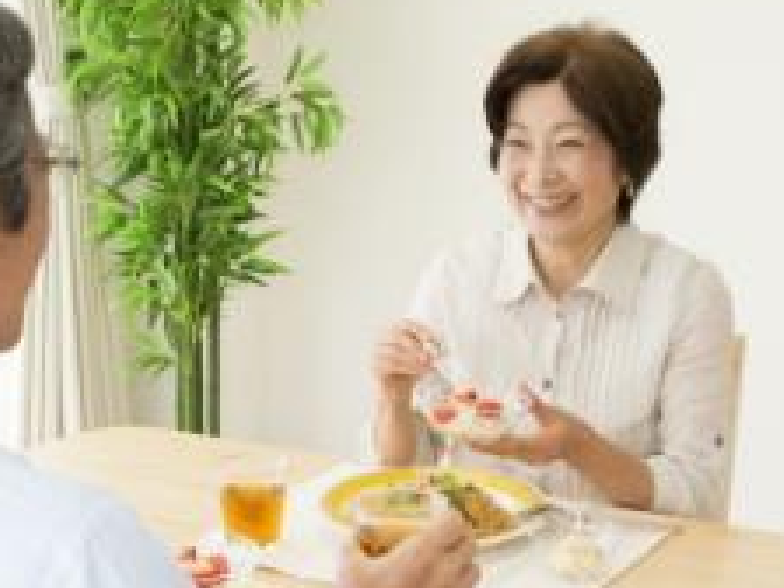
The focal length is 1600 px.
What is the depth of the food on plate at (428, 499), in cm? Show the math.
Edges: (353, 537), (509, 512)
True span: about 18.5 cm
Apparent span = sqrt((509 - 353)^2 + (537 - 512)^2) = 158 px
Distance from the camera = focal length * true span / apparent span = 1600 * 18.5 / 158 = 187.3 cm
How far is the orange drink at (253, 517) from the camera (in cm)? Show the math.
Edges: (219, 508), (286, 508)
True span: about 7.4 cm
Apparent span = 286 - 219 = 67 px
Distance from the camera = focal length * true span / apparent span = 1600 * 7.4 / 67 = 176.7 cm
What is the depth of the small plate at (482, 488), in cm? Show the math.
Edges: (328, 487), (538, 514)
True span: about 25.7 cm
Apparent span = sqrt((538 - 328)^2 + (514 - 487)^2) = 212 px
Distance from the camera = focal length * true span / apparent span = 1600 * 25.7 / 212 = 194.0 cm
